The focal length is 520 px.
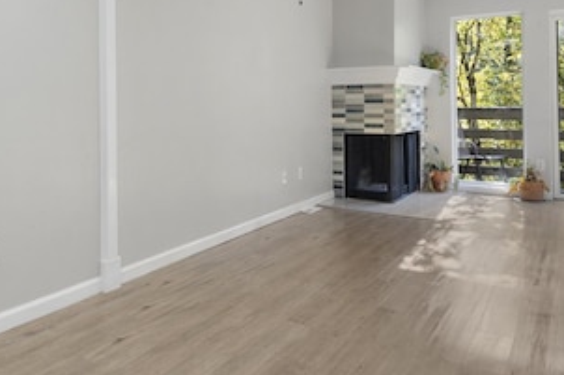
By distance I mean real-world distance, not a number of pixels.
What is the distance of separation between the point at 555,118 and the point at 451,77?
3.79ft

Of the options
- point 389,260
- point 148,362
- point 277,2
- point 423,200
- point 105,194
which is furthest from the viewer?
point 423,200

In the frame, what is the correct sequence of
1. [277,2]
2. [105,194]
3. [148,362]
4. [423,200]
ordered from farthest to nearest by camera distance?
1. [423,200]
2. [277,2]
3. [105,194]
4. [148,362]

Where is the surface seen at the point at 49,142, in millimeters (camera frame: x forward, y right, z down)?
(2541, -1197, -227)

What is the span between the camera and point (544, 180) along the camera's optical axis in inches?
248

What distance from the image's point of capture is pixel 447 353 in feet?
8.21

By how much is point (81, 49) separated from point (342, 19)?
12.3 feet

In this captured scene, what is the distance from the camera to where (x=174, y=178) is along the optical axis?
351cm

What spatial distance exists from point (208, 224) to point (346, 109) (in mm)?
2524

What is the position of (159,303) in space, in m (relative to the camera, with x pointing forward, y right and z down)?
(2.86, -0.67, 0.61)

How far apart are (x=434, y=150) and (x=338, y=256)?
11.1ft

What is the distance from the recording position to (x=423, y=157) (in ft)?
22.0

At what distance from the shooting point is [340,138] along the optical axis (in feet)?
19.3

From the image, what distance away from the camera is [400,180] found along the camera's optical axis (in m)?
5.98

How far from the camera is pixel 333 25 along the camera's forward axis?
583 centimetres

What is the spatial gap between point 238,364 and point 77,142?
1390 millimetres

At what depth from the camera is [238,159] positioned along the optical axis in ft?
13.9

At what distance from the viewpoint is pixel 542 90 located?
6.22 m

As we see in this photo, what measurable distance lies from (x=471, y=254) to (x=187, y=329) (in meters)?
2.27

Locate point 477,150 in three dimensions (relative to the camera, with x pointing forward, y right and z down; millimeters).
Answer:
(6708, 2274, -494)

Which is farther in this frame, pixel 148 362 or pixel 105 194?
pixel 105 194

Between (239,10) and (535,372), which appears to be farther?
(239,10)

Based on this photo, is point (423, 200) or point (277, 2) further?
point (423, 200)
